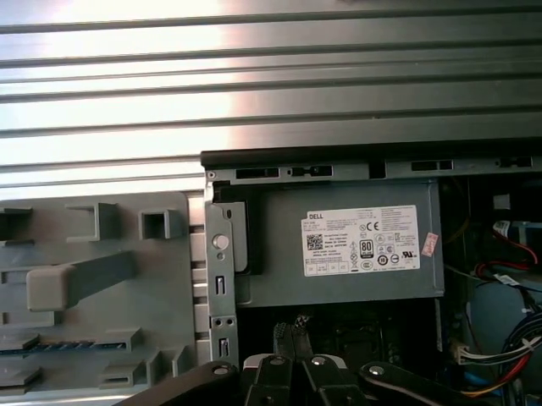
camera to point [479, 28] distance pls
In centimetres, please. 38.9 cm.
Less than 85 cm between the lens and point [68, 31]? Yes.
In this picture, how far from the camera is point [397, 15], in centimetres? 38.8 cm.
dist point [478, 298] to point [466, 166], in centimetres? 22.5 cm.
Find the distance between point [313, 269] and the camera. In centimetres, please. 22.0 cm.
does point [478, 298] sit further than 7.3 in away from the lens Yes.
